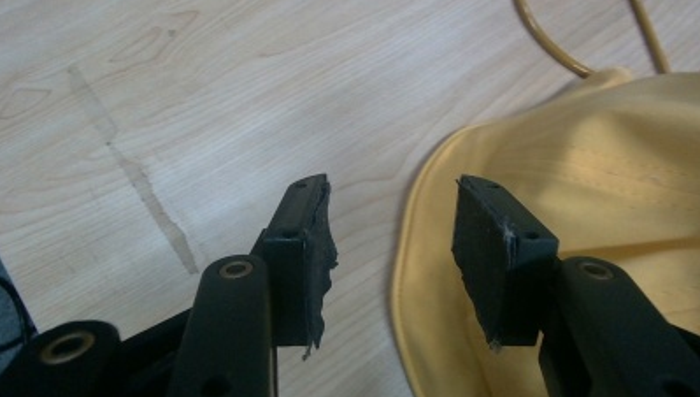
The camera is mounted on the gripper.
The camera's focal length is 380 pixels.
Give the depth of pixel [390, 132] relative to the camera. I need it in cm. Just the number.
22.7
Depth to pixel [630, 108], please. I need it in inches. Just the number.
5.2
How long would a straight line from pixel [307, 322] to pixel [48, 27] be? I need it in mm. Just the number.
275
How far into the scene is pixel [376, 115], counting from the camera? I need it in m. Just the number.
0.230
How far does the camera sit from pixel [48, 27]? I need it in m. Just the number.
0.240
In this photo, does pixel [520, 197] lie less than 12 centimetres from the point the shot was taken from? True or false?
false
